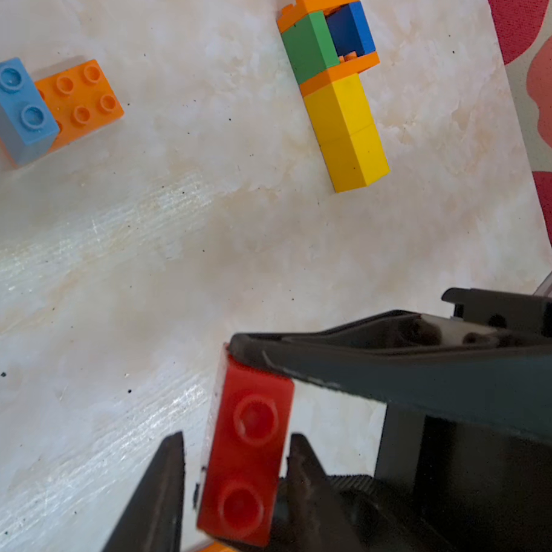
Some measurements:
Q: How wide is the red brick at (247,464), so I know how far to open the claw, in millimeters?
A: about 15 mm
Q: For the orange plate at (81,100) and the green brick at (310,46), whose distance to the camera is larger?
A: the green brick
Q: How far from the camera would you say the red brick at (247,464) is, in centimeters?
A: about 8.4 cm
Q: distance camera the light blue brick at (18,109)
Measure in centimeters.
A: about 16.6 cm
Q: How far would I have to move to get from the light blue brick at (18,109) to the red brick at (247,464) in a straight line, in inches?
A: about 6.0 in
